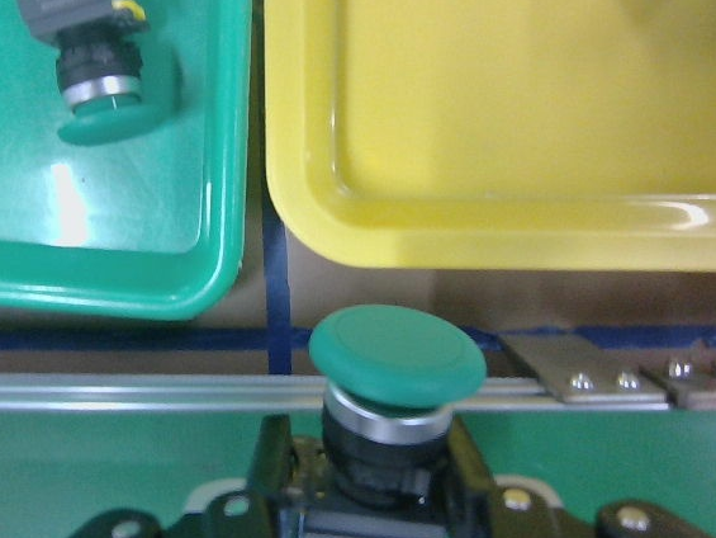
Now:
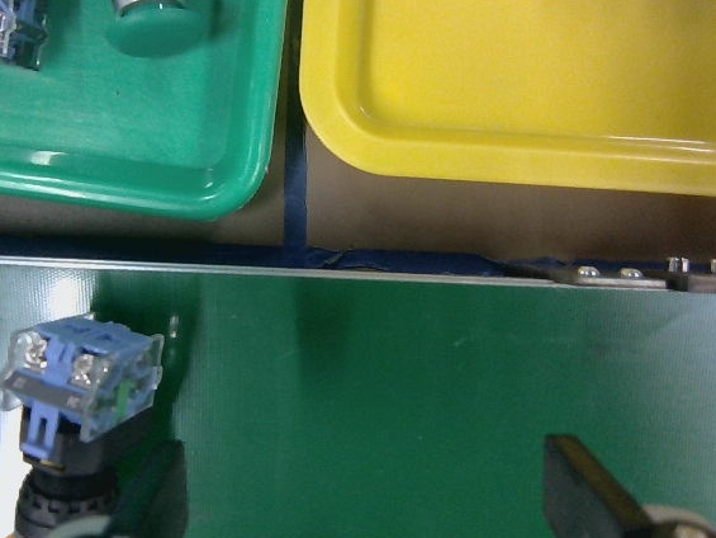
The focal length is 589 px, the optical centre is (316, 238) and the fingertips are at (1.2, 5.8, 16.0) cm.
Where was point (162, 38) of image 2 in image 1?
[121, 130]
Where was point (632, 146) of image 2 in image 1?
[639, 211]
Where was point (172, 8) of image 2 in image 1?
[127, 104]
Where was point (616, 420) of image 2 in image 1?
out of view
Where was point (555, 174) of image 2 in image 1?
[551, 258]
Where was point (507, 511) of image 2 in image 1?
out of view
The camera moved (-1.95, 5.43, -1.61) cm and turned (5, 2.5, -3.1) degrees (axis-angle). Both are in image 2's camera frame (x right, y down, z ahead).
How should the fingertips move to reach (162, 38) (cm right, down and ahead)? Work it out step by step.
Same point in image 1: (121, 130)
Lens distortion: small
Without the rotation = (121, 130) rotated by (-5, -2.5, 3.1) degrees = (100, 170)
Disparity in y = 170 - 38 = 132 px
Pixels from centre = 170 - 238 = -68 px
Depth = (focal length * move down - pixels from centre * move ahead) / disparity = (589 * 5.43 - (-68) * (-1.61)) / 132 = (3198.27 - 109.48) / 132 = 3088.79 / 132 = 23.4 cm
Right of the camera = (x - centre x) * depth / focal length = (162 - 316) * 23.4 / 589 = -6.1 cm
Down from the camera = (y - centre y) * depth / focal length = (38 - 238) * 23.4 / 589 = -7.9 cm
From the fingertips = (right, down, depth) - fingertips = (-6.1, -7.9, 23.4) - (1.2, 5.8, 16.0) = (-7.3, -13.7, 7.4) cm
Between the fingers? no
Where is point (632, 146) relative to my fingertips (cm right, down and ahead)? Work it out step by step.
Same point in image 1: (639, 211)
Lens distortion: small
Without the rotation = (639, 211) rotated by (-5, -2.5, 3.1) degrees = (606, 279)
Disparity in y = 279 - 146 = 133 px
Pixels from centre = 279 - 238 = 41 px
Depth = (focal length * move down - pixels from centre * move ahead) / disparity = (589 * 5.43 - 41 * (-1.61)) / 133 = (3198.27 - (-66.01)) / 133 = 3264.28 / 133 = 24.5 cm
Right of the camera = (x - centre x) * depth / focal length = (632 - 316) * 24.5 / 589 = 13.1 cm
Down from the camera = (y - centre y) * depth / focal length = (146 - 238) * 24.5 / 589 = -3.8 cm
From the fingertips = (right, down, depth) - fingertips = (13.1, -3.8, 24.5) - (1.2, 5.8, 16.0) = (11.9, -9.6, 8.5) cm
Between the fingers? no
